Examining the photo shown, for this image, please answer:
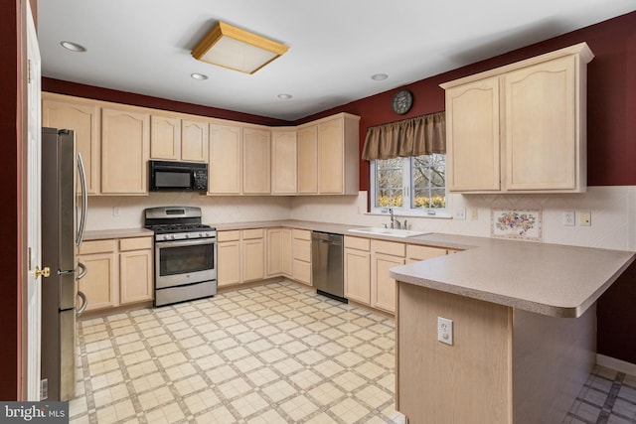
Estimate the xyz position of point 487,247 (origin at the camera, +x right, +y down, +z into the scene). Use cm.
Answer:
(131, 28, 253)

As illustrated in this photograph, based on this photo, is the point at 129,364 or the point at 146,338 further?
the point at 146,338

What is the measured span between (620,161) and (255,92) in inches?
143

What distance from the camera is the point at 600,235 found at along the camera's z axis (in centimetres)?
244

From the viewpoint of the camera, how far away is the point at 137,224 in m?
4.23

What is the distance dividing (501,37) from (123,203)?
4.38m

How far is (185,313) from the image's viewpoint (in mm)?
3666

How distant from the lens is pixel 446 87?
9.89 ft

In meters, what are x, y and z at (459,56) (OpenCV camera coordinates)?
(1.31, -1.44, 3.04)

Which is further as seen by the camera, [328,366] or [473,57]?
[473,57]

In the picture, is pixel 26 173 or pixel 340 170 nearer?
pixel 26 173

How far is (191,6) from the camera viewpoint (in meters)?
2.26

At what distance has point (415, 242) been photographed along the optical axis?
3.07 metres

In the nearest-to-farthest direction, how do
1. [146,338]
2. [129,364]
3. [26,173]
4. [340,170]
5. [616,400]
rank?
1. [26,173]
2. [616,400]
3. [129,364]
4. [146,338]
5. [340,170]

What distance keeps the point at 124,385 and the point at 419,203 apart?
3.22m

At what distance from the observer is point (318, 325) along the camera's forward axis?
3293mm

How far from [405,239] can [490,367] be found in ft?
6.06

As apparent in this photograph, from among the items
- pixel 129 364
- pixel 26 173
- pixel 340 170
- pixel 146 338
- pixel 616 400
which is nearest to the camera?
pixel 26 173

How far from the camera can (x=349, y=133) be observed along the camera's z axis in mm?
4316

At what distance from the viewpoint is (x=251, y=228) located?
15.1 ft

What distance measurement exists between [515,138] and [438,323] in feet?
5.96

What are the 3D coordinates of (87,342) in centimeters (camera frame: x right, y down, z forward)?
(-205, 116, 292)

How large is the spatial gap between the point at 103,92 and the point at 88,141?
2.35ft
